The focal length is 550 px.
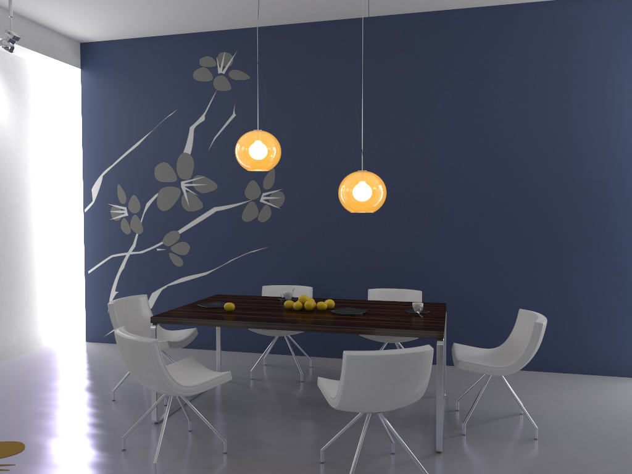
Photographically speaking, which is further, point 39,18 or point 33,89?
point 33,89

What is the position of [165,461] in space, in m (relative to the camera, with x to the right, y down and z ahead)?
(-0.92, 1.38, 3.35)

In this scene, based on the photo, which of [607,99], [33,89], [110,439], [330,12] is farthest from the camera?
[33,89]

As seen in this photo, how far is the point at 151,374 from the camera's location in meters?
3.17

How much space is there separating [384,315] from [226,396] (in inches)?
61.9

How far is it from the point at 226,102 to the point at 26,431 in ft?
12.1

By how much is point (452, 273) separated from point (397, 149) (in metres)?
1.36

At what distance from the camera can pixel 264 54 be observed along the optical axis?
580cm

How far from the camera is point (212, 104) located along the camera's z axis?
5971 millimetres

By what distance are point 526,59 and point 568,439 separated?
3.39 metres

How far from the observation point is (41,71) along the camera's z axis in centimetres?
616

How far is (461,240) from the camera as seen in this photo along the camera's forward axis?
5.38 meters

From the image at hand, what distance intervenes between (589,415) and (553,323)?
1.23 meters

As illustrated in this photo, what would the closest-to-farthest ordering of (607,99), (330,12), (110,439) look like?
(110,439) → (607,99) → (330,12)

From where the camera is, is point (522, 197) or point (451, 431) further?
point (522, 197)

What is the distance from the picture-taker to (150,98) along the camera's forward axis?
6155 millimetres

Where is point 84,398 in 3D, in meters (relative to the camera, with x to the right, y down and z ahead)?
(-1.90, 1.33, 4.51)

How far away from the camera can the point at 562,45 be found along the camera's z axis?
509cm

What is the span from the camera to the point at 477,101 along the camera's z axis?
208 inches

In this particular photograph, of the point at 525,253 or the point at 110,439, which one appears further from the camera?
the point at 525,253

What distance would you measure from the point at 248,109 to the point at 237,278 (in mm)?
1831

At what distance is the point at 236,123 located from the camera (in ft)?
19.4

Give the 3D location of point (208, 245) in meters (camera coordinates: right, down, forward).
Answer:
(-1.18, 0.10, 6.05)
